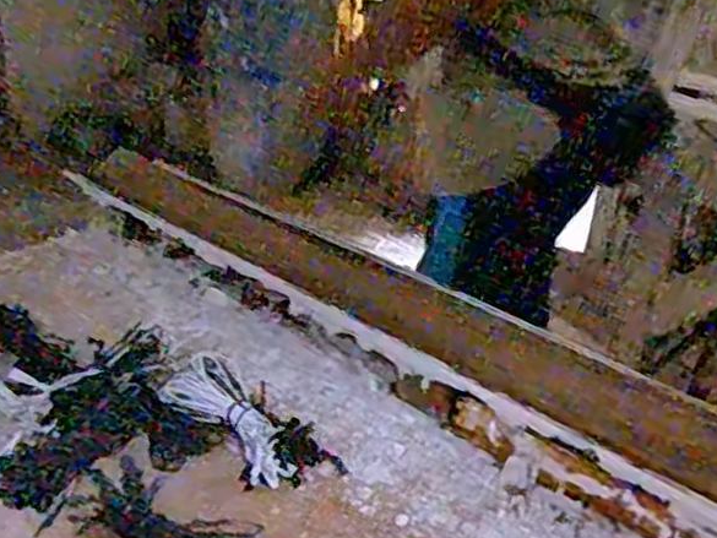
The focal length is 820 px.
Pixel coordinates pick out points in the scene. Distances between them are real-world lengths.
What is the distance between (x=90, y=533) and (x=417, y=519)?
0.776 ft

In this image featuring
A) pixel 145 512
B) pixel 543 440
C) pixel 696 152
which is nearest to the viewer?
pixel 145 512

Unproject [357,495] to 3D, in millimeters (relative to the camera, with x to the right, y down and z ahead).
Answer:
(-2, 173, 616)

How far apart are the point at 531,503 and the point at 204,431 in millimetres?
261

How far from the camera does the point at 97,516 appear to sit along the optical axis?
21.86 inches

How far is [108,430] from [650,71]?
1038 millimetres

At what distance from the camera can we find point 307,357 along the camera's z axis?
784 mm

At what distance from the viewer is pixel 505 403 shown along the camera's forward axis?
0.664m

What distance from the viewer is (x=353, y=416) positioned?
70.3 centimetres

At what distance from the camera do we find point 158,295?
0.872m

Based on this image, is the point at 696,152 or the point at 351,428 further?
the point at 696,152

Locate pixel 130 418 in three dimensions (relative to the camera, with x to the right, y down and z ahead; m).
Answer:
(-0.181, 0.119, 0.632)

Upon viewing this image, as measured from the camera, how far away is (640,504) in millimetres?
588

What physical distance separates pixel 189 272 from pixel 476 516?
17.34 inches

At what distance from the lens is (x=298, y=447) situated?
628 millimetres

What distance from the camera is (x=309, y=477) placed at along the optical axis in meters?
0.621

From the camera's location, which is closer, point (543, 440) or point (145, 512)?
point (145, 512)

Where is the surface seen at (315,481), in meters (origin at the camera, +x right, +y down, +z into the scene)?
(-0.034, 0.163, 0.620)

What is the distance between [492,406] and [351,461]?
12.3cm

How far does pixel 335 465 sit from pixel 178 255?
0.383 metres

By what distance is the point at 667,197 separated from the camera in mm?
1450

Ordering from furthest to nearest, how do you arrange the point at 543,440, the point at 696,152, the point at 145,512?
the point at 696,152
the point at 543,440
the point at 145,512
